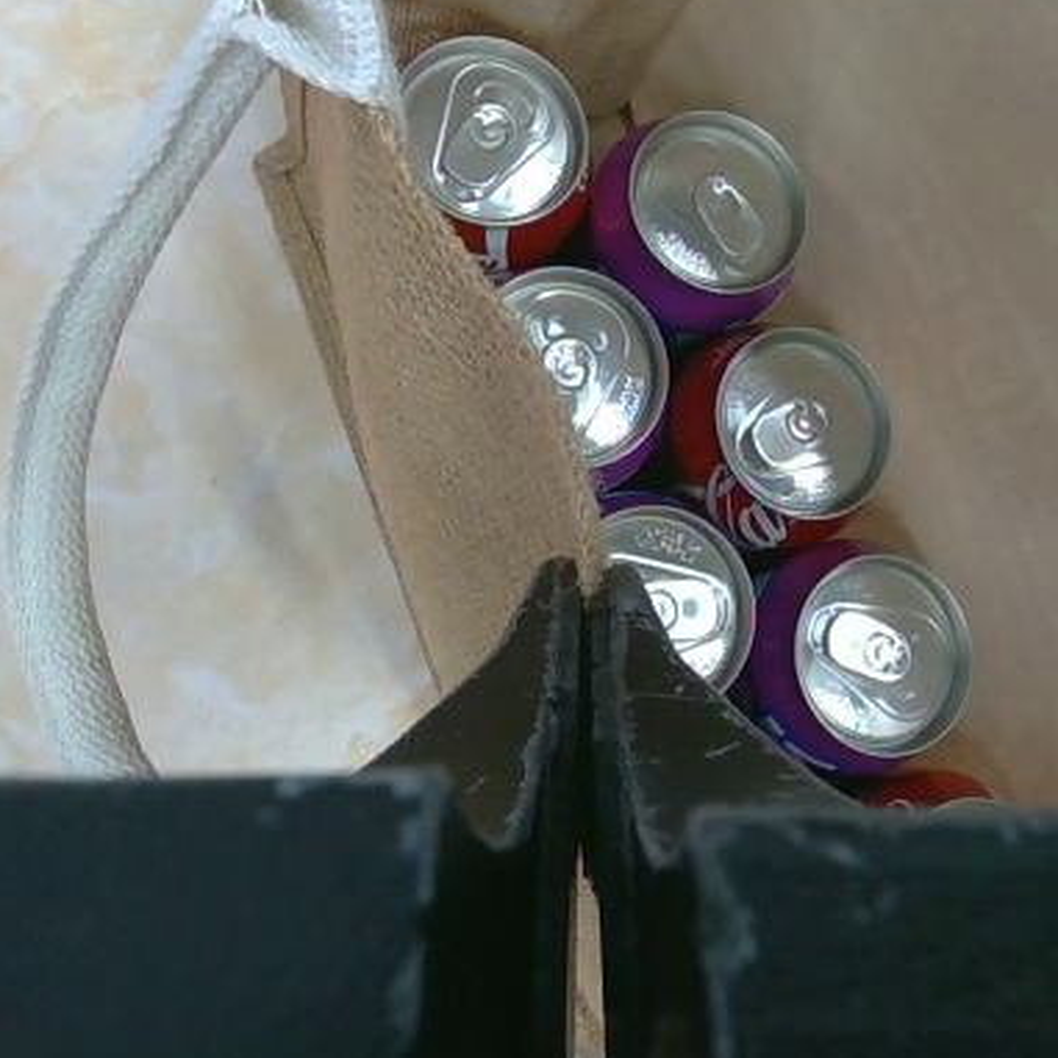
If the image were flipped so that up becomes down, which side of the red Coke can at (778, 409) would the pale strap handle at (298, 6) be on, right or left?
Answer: Left.
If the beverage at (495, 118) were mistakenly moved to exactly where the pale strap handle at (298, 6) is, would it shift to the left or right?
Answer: Left.
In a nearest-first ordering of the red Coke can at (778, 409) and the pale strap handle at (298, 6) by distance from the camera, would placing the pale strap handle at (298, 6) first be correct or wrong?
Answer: Correct.
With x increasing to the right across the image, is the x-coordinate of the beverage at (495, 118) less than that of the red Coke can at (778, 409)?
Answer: Yes.
